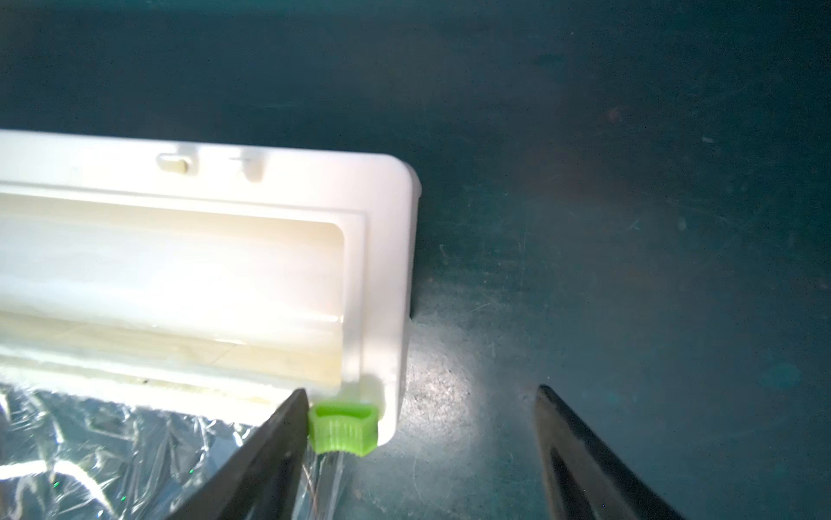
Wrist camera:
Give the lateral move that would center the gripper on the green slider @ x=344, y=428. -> Left 23mm.
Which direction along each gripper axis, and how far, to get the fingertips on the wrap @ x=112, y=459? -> Left 206mm, down 118mm, forward 54mm.
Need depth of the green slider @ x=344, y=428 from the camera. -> 96mm.
